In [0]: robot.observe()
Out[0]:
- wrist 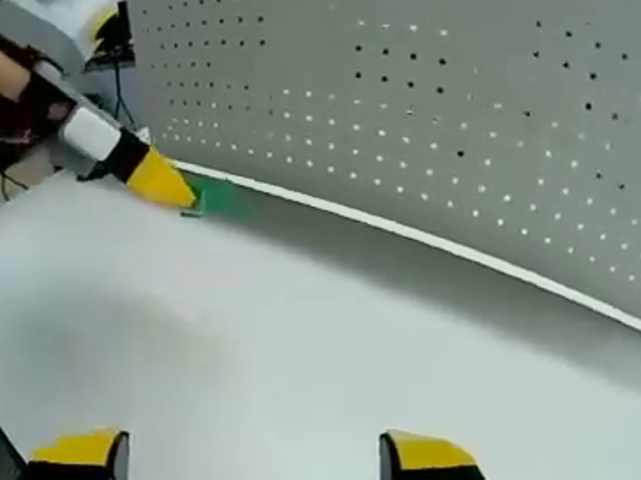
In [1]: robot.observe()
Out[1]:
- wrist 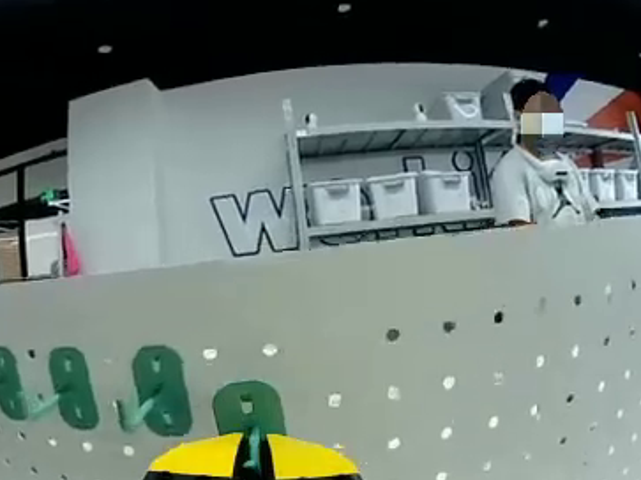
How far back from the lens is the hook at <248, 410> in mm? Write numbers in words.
One hundred nineteen millimetres
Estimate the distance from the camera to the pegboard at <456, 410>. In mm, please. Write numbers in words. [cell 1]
One hundred fifty-one millimetres
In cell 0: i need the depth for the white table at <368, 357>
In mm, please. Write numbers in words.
Two hundred fifty-nine millimetres
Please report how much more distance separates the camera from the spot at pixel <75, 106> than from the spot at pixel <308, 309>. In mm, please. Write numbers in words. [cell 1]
Two thousand three hundred ten millimetres
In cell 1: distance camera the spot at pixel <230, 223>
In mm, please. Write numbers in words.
Two thousand six hundred fifty-one millimetres
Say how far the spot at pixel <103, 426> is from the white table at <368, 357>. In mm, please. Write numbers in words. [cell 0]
One hundred ninety millimetres
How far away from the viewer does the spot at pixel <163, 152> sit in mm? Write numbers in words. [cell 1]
Two thousand six hundred twenty-seven millimetres
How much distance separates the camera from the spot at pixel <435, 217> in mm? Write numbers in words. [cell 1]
Two thousand two hundred twenty-four millimetres
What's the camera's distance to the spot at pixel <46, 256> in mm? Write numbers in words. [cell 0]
Three hundred twenty-nine millimetres
